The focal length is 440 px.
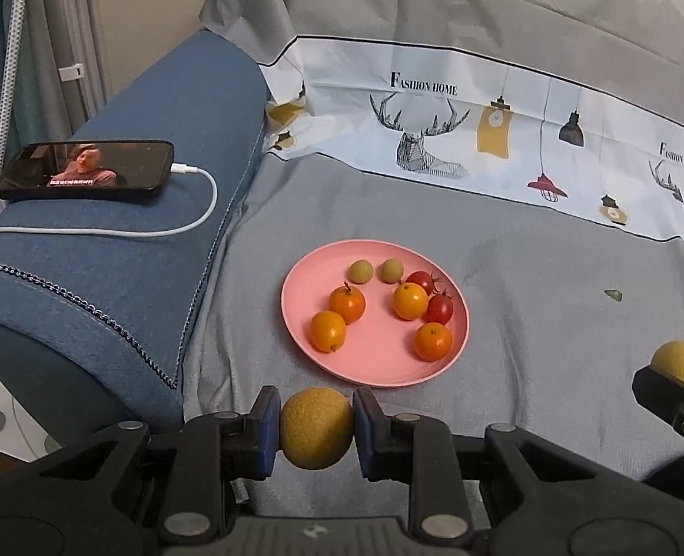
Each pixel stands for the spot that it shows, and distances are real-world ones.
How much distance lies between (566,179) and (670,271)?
0.843 feet

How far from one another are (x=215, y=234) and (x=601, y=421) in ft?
1.55

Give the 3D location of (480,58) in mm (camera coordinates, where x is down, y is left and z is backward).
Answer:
(-389, -248, -680)

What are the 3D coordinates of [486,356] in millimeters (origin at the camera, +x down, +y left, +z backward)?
(83, -156, -449)

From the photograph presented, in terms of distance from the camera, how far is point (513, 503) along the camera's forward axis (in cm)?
6.9

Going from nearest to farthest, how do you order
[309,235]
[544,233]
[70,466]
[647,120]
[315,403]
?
[70,466], [315,403], [309,235], [544,233], [647,120]

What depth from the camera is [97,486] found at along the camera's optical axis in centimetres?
6.2

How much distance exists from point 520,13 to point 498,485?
31.72 inches

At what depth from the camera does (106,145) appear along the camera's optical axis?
1.143 ft

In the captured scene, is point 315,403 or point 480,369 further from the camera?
point 480,369

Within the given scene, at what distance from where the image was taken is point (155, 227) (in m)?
0.33

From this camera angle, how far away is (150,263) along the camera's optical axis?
0.32 metres

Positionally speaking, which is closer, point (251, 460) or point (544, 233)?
point (251, 460)

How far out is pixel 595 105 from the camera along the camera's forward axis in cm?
71.3

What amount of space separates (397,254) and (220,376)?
0.831ft

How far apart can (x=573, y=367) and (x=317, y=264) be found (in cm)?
31.8

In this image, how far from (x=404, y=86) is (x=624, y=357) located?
0.57 m

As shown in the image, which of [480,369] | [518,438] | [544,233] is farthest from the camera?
[544,233]

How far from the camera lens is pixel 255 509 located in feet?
1.05

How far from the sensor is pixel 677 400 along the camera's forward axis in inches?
5.24

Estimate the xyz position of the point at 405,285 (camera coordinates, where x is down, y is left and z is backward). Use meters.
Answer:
(0.008, -0.067, -0.459)

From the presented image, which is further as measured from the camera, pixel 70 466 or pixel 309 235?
pixel 309 235

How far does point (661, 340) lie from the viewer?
48.7 cm
